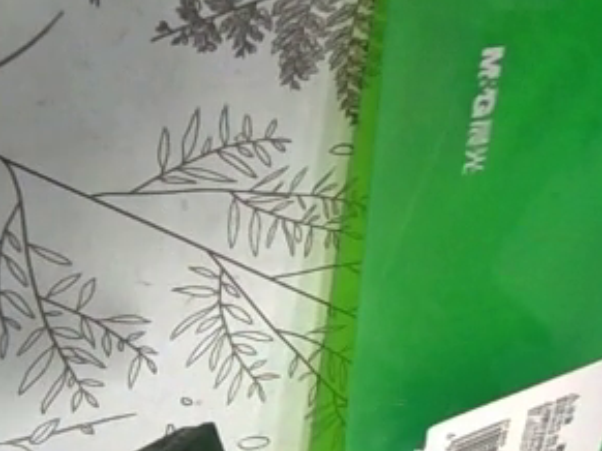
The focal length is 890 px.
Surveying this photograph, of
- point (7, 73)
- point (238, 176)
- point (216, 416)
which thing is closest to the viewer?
point (7, 73)

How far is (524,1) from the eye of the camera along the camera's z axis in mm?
168

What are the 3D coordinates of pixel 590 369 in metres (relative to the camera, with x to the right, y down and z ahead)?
(0.080, 0.039, 0.236)

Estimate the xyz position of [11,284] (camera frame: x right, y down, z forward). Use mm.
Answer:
(-44, 10, 152)

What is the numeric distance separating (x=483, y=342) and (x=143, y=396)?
0.083 m

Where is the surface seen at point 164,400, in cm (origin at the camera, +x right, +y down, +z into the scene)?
(-2.6, 3.4, 18.0)

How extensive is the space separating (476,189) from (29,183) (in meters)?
0.088

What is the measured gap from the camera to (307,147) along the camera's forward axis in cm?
16.4

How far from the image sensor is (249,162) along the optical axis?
160 mm

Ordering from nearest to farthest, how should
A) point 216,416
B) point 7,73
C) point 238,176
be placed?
point 7,73 < point 238,176 < point 216,416

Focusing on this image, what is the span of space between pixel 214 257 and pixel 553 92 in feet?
0.253

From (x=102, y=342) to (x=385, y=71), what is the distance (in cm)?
6.9

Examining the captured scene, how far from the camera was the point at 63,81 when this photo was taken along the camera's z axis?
0.453 ft

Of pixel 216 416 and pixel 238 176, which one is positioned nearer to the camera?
pixel 238 176

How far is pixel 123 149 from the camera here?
14.8cm

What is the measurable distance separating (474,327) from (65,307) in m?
0.096

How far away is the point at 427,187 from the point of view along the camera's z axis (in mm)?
180

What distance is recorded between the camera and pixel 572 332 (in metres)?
0.229

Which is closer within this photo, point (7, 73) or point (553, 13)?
point (7, 73)

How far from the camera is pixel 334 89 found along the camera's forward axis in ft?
0.526

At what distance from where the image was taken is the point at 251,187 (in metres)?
0.163

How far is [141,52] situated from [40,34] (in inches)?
0.56
